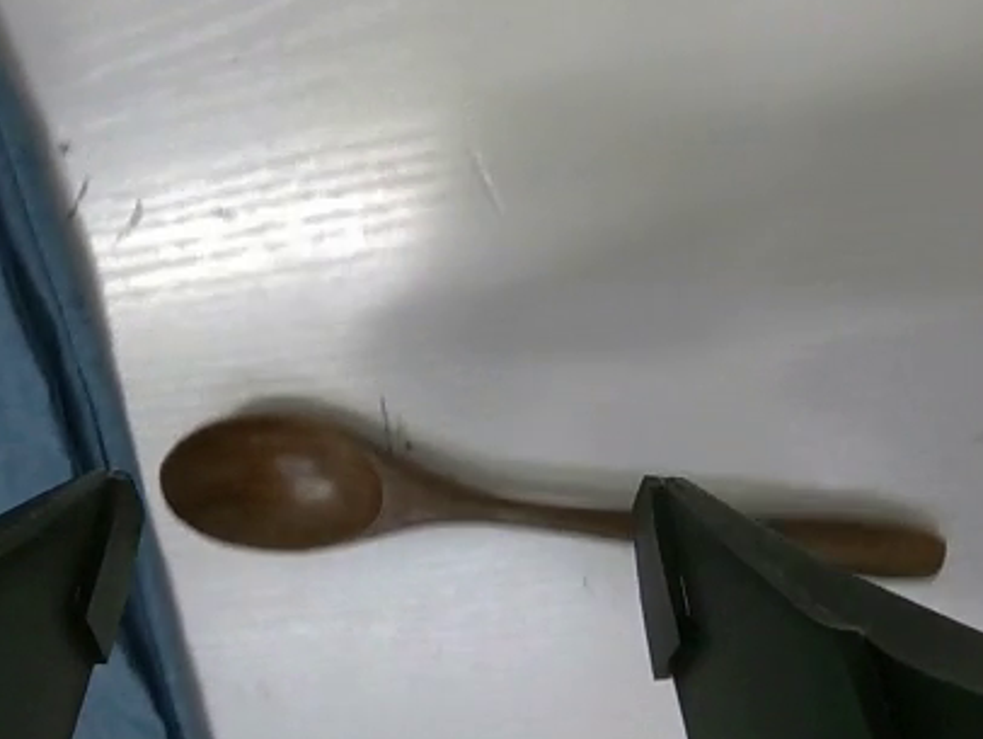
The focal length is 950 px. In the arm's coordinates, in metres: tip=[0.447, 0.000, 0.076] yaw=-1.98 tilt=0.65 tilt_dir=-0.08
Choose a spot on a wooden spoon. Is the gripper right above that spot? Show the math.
Wooden spoon: pixel (422, 493)
Going straight down, the gripper lands at: (460, 398)
Offset right in the picture ≈ -0.006 m
Offset up in the picture ≈ -0.020 m
Picture right, in the arm's axes = (cos(yaw), sin(yaw)) = (cos(-1.98), sin(-1.98)) = (-0.398, -0.917)
Picture up, in the arm's axes = (-sin(yaw), cos(yaw)) = (0.917, -0.398)
Move = offset right * picture right + offset up * picture up = -0.006 * (-0.398, -0.917) + (-0.020) * (0.917, -0.398) = (-0.016, 0.013) m
Goal = tip + move = (0.447, 0.000) + (-0.016, 0.013) = (0.431, 0.013) m
Length of the move = sqrt((-0.016)^2 + 0.013^2) = 0.021 m
Lined up (within 0.02 m)? 0.021 >= 0.02, so no
